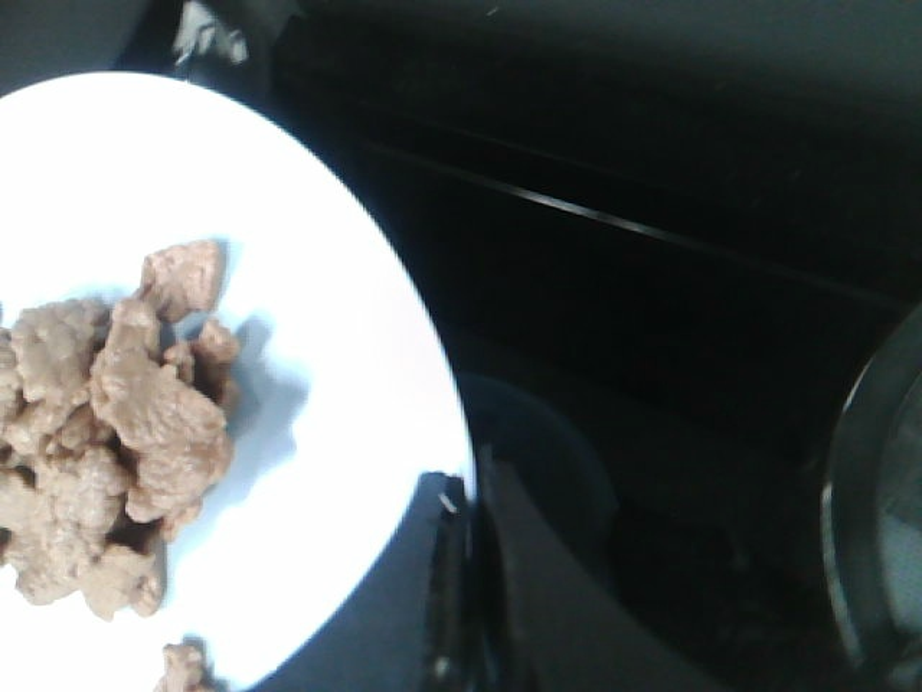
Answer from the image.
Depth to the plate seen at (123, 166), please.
14.3 centimeters.
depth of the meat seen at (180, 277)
14.3 centimeters.
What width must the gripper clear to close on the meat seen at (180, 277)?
1.3 centimeters.
